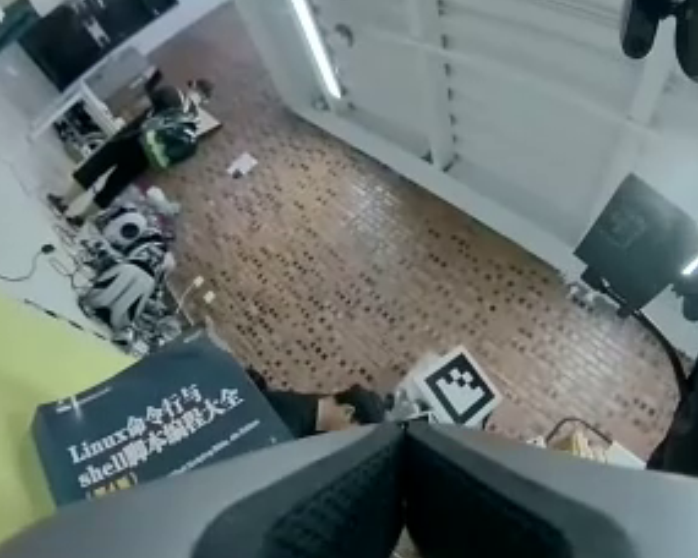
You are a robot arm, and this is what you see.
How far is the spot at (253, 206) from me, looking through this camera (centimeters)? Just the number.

774.7

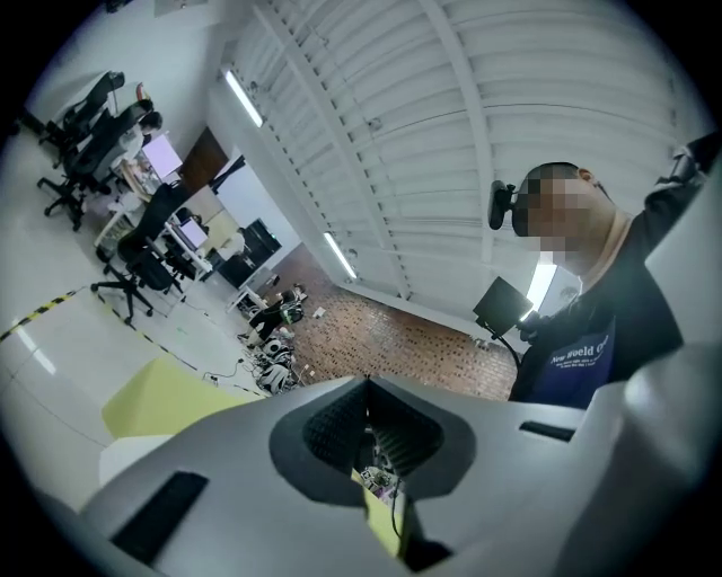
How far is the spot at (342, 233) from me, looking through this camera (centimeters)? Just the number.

783.2

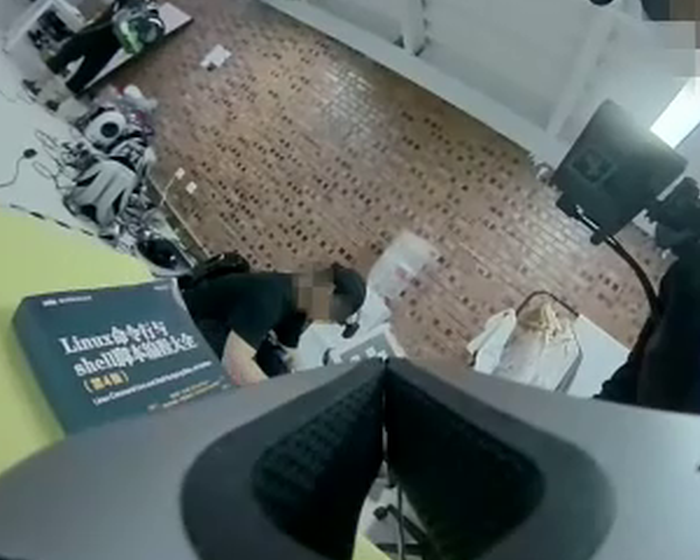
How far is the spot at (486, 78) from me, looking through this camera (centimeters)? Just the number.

571.3

